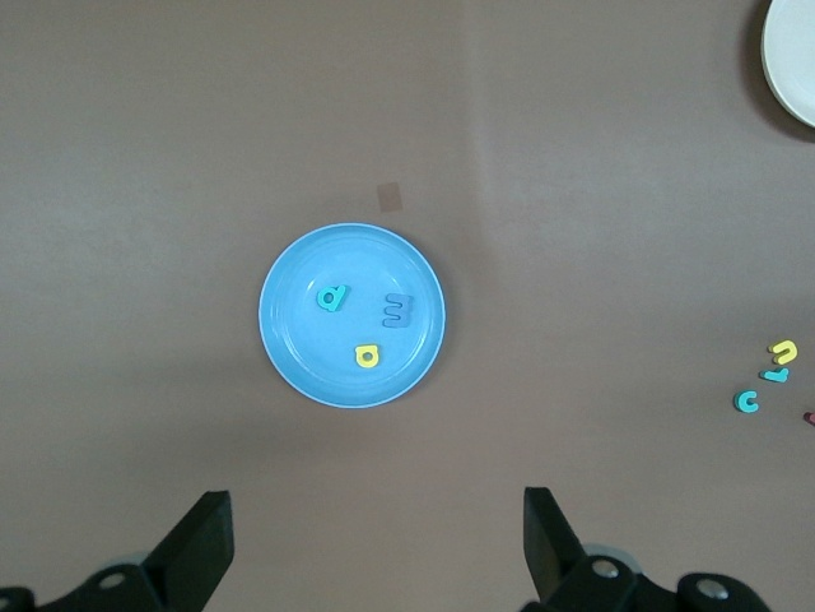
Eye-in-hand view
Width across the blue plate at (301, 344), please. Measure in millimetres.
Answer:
199 mm
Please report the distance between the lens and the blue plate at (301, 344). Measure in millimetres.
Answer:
545 mm
